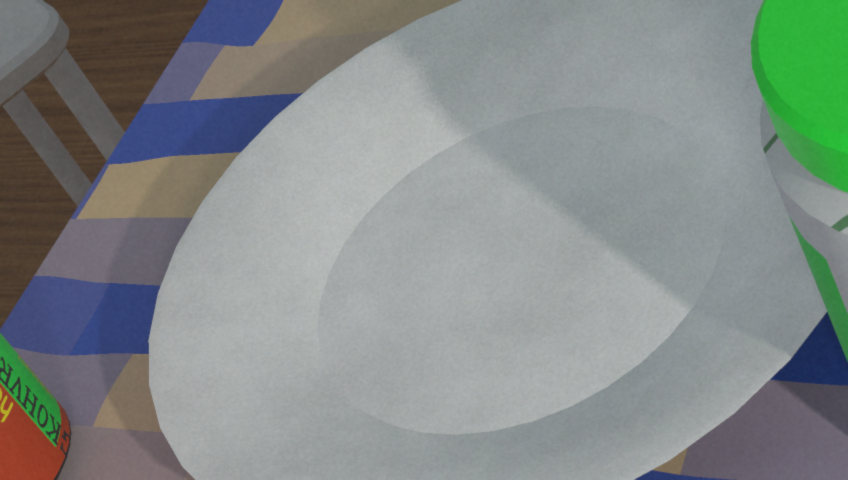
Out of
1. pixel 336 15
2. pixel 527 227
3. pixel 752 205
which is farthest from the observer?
pixel 336 15

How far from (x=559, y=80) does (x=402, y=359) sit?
9.7cm

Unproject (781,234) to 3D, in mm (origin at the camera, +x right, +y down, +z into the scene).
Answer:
(83, -1, 438)

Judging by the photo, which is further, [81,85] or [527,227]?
[81,85]

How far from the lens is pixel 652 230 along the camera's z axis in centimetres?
46.7

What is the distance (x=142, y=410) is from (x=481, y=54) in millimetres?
137

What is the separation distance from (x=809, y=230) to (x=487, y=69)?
200 millimetres

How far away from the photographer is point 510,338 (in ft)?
1.513

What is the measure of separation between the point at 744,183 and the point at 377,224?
0.344 feet

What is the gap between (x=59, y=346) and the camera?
21.25 inches

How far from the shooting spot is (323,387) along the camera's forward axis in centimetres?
47.4

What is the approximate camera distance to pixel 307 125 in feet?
1.760

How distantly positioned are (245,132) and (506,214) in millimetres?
115

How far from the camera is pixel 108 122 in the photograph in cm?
169.9

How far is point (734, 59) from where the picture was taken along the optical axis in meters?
0.486

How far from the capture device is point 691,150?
0.481 metres

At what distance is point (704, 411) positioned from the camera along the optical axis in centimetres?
40.2

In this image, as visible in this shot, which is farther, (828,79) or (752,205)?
(752,205)

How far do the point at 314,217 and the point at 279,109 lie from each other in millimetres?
69

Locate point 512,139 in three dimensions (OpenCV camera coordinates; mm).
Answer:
(24, -27, 514)

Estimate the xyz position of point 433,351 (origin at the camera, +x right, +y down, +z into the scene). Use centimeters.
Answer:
(0.2, 2.8, 46.9)

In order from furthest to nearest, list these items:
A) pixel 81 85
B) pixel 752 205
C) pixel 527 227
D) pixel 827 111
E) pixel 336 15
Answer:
pixel 81 85 > pixel 336 15 > pixel 527 227 > pixel 752 205 > pixel 827 111

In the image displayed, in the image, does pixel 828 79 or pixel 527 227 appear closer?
pixel 828 79
